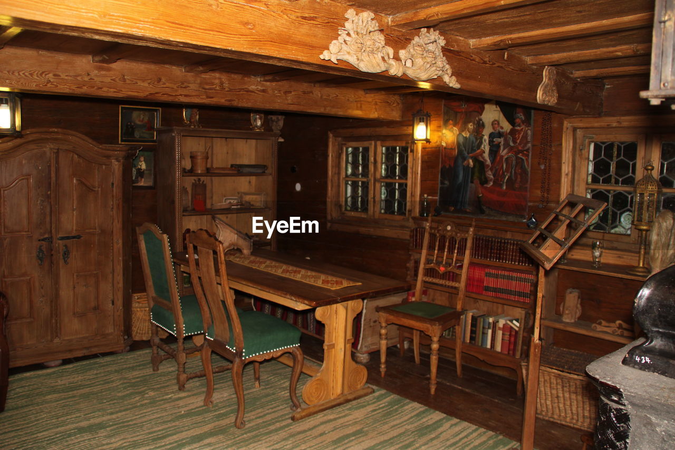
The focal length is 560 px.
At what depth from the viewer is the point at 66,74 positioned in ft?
11.4

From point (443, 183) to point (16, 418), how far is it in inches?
141

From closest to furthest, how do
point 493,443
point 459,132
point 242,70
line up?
point 493,443
point 242,70
point 459,132

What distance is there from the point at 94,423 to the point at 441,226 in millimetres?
2817

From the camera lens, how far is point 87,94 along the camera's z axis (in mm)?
3621

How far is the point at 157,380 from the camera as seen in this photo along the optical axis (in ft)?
13.7

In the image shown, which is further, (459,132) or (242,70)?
(459,132)

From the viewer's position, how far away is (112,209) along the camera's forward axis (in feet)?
15.0

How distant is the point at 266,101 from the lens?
4.33m

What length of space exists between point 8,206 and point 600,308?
4.40 meters

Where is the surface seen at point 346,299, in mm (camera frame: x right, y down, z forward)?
(55, 476, 3574)

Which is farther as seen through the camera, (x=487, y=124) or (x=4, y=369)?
(x=487, y=124)

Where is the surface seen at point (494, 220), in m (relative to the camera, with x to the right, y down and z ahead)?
(1.26, -0.04, 4.51)

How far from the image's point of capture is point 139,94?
3.77m

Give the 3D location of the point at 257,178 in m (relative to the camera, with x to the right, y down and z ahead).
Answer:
(-0.86, -0.50, 6.07)

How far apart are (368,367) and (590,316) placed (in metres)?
1.72

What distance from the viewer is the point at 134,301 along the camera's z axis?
16.4ft

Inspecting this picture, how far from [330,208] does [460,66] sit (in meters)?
3.03

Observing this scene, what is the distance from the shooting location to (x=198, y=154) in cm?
529

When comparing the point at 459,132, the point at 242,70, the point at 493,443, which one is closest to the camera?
the point at 493,443

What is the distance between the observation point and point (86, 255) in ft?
14.8

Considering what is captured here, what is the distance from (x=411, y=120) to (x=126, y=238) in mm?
2673

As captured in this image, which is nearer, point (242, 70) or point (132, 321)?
point (242, 70)
